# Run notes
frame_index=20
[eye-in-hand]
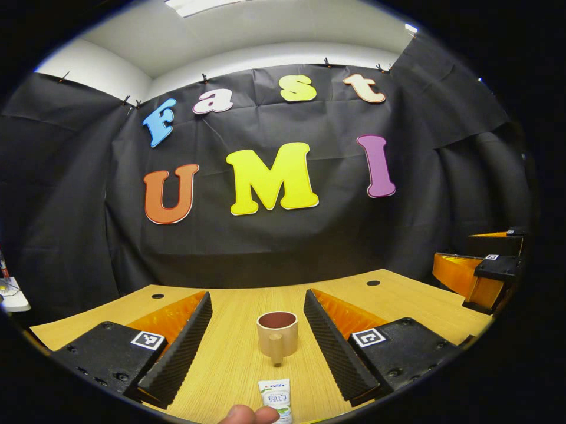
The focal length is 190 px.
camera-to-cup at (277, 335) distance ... 24 cm.
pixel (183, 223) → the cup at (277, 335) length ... 63 cm.
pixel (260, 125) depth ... 75 cm.
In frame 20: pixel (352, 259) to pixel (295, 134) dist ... 63 cm.
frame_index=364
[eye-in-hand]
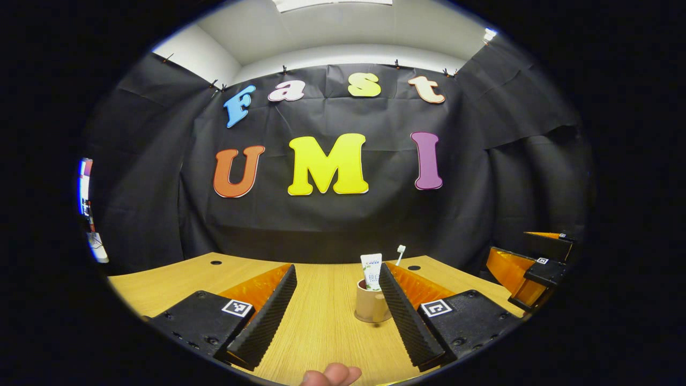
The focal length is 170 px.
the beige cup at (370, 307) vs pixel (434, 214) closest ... The beige cup at (370, 307).
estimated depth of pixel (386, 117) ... 73 cm.
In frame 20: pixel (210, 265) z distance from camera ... 67 cm.
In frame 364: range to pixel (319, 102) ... 73 cm.
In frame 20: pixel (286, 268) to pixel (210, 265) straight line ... 30 cm.
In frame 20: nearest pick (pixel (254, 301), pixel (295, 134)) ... Pixel (254, 301).
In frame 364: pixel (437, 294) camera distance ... 8 cm.
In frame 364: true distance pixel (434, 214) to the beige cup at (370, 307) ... 64 cm.
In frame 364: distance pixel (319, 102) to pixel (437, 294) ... 91 cm.
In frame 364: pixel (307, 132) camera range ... 72 cm.
